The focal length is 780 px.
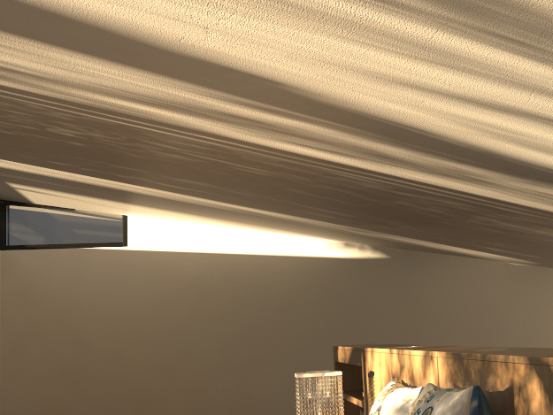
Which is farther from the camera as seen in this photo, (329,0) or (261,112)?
(261,112)

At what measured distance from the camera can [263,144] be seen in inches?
173

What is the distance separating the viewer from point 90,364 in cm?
735

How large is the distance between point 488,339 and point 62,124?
4.86 m

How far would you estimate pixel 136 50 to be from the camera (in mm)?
3206

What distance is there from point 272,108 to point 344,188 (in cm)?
166

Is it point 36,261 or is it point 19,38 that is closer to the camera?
point 19,38

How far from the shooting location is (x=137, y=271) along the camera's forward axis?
7518 millimetres

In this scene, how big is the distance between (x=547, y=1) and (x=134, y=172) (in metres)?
3.76

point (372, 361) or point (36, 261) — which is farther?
point (36, 261)

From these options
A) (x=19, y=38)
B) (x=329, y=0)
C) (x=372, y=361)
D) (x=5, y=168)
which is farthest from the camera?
(x=5, y=168)

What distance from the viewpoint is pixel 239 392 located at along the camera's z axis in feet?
24.2

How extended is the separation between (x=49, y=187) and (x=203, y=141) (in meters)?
2.58

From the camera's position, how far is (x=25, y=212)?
25.0ft

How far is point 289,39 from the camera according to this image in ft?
9.40

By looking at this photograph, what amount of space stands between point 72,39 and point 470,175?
235 centimetres

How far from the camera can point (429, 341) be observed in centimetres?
758

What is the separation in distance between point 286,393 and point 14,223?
299cm

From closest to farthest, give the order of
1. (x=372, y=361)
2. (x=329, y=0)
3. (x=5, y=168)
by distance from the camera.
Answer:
1. (x=329, y=0)
2. (x=372, y=361)
3. (x=5, y=168)

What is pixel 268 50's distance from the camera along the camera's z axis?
3004 mm

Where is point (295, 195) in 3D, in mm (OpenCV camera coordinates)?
(138, -83, 5713)

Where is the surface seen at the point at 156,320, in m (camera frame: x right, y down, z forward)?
(-1.12, 1.06, 7.45)

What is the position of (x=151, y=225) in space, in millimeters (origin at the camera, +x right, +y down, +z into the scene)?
(-1174, 172, 7599)
